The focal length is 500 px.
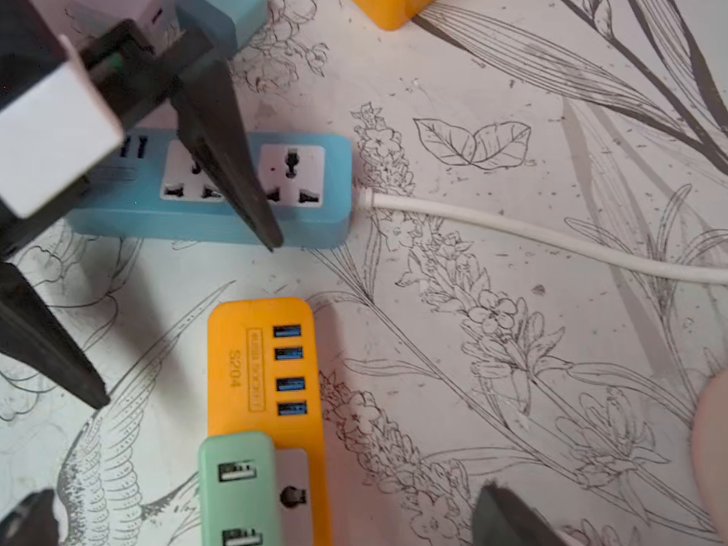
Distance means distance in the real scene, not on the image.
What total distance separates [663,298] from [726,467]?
76 millimetres

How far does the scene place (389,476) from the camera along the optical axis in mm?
245

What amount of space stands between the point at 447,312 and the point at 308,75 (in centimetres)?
16.1

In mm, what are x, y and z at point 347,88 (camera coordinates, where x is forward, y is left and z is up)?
(313, 12, 109)

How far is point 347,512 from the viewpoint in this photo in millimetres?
237

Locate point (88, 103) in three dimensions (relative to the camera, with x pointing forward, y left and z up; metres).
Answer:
(0.108, 0.066, 0.038)

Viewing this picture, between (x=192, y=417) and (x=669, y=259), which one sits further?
(x=669, y=259)

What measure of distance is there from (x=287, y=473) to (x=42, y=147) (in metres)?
0.152

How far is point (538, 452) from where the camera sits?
0.843 feet

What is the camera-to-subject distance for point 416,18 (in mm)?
337

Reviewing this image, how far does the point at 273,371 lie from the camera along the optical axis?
223mm

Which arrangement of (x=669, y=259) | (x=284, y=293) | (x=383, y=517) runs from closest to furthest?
(x=383, y=517), (x=284, y=293), (x=669, y=259)

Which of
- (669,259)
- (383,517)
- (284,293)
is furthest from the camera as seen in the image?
(669,259)

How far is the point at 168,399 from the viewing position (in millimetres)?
241

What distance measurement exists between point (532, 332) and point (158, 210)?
0.196 metres

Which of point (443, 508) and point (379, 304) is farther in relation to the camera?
point (379, 304)

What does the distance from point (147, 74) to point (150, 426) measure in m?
0.155

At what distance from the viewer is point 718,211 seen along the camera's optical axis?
1.016ft

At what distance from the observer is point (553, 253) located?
29.1cm

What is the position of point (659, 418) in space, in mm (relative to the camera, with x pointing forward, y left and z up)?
(270, -132, -61)

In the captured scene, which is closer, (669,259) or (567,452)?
(567,452)

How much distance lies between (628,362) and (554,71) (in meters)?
0.166

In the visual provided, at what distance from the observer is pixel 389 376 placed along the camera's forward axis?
0.259 meters
